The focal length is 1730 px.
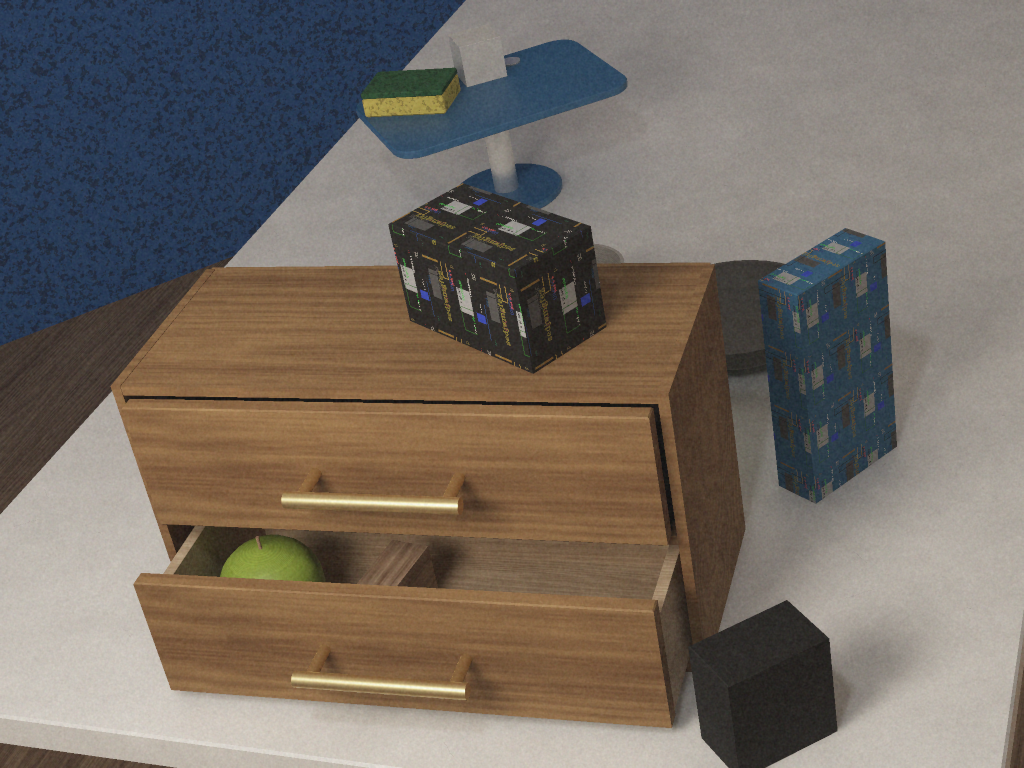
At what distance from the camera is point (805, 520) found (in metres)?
1.274

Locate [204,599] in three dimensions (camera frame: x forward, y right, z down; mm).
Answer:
(1155, -205, 144)

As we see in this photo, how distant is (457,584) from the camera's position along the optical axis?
1261 mm

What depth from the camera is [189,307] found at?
4.046 feet

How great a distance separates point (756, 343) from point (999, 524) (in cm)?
31.5

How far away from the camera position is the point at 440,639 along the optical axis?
111.5 cm

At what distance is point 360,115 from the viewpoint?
5.793 feet

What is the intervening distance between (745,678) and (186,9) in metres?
2.901

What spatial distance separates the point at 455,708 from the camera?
114.7 cm

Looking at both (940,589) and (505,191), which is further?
(505,191)

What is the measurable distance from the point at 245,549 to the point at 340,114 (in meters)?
2.791

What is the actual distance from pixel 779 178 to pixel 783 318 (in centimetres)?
55.9

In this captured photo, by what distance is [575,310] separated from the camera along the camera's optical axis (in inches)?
42.87

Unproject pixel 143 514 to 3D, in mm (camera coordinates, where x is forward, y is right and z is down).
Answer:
(1424, -303, 107)

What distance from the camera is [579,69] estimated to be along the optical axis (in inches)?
69.64

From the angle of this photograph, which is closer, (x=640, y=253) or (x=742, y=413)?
(x=742, y=413)

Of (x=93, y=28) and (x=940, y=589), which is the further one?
(x=93, y=28)

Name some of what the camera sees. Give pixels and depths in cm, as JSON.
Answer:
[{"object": "sponge", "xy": [411, 92], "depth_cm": 172.3}]
